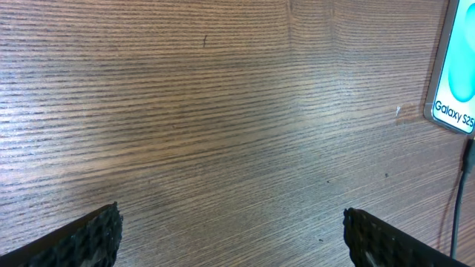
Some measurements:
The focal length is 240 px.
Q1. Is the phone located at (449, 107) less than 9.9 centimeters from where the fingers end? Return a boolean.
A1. false

